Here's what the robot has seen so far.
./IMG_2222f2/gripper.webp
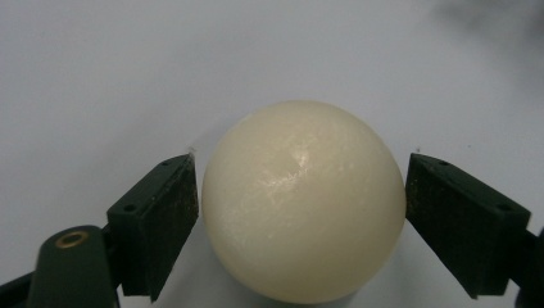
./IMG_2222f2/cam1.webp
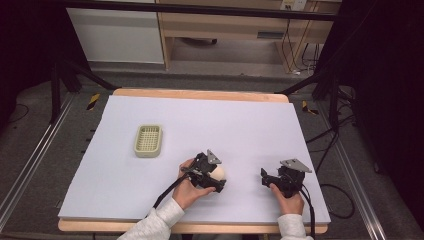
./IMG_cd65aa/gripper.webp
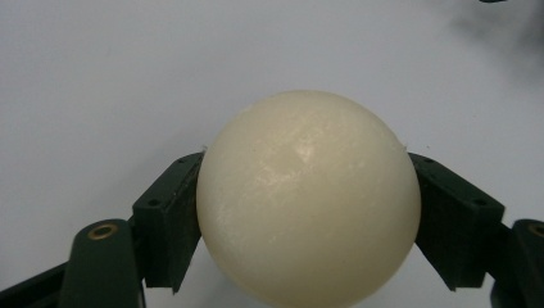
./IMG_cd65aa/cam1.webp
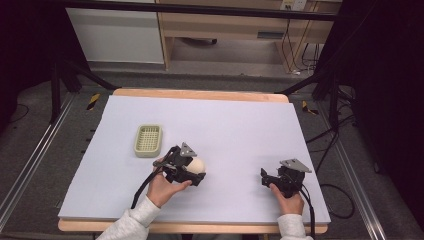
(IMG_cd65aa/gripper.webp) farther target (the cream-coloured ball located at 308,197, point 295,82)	point 295,82
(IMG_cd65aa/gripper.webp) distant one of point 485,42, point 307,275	point 485,42
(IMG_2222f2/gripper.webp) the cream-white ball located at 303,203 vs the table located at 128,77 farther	the table
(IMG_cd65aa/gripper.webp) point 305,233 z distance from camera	6.7 cm
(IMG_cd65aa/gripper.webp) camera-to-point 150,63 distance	19.0 cm
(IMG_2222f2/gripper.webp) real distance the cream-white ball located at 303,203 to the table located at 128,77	11.2 cm
